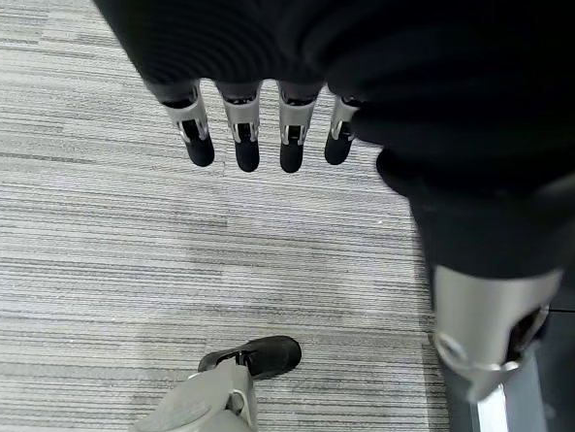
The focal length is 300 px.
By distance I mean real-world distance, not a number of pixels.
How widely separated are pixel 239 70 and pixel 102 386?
0.616 metres

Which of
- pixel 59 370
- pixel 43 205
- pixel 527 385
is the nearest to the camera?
pixel 527 385

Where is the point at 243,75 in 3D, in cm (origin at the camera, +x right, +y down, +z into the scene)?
(-1.2, -3.7, 8.3)

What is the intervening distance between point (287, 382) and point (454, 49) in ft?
1.926

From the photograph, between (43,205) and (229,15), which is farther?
(43,205)

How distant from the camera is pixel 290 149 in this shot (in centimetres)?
18.1

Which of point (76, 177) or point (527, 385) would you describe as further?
point (76, 177)

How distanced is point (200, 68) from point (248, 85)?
0.144 feet

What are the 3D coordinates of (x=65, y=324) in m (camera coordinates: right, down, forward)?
(-0.395, 0.194, 0.529)

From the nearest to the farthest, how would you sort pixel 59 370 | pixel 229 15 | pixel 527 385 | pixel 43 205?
pixel 229 15 → pixel 527 385 → pixel 59 370 → pixel 43 205

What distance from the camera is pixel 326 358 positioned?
55.4cm

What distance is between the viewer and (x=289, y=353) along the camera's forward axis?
0.533 meters

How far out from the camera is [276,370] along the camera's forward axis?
1.719 ft

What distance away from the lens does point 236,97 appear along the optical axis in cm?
14.0

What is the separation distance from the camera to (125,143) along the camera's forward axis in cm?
66.4

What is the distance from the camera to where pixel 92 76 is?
71.7 centimetres

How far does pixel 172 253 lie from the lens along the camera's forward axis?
0.591 metres

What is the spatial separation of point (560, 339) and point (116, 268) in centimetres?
77.2

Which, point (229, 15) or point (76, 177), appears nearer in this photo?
point (229, 15)

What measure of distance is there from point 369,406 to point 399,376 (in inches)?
3.10

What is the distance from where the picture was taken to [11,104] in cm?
67.0

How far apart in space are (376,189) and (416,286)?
22.8 centimetres

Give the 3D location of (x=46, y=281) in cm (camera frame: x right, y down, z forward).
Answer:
(-44.2, 12.0, 55.0)
